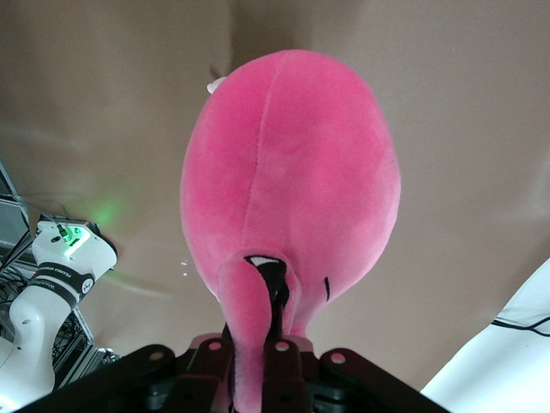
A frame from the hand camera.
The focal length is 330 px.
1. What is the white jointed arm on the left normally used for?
Moving and handling objects
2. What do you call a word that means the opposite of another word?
An antonym
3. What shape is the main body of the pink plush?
Rounded, like an egg
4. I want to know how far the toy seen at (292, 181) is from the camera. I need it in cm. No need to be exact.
15 cm
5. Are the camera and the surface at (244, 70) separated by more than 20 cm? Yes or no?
No
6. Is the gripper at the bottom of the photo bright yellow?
No, it's black.
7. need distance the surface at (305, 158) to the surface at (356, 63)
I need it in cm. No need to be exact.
37 cm
